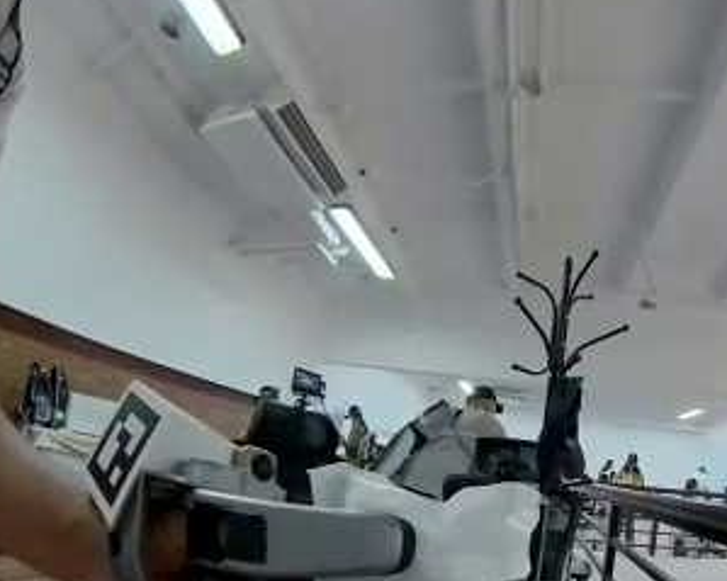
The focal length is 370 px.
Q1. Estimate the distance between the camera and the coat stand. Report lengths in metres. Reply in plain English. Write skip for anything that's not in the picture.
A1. 1.13m from the camera.

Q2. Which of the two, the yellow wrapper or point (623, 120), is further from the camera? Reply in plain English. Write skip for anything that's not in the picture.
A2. skip

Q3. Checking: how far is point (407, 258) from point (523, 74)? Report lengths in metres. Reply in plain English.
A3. They're about 3.26m apart.

